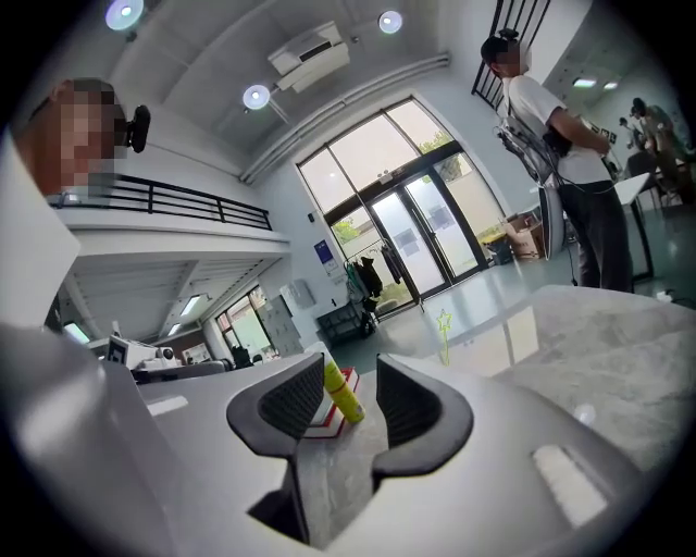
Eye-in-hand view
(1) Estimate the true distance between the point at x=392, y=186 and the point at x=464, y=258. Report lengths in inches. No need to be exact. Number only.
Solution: 82
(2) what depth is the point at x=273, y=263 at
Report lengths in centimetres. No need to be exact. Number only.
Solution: 380
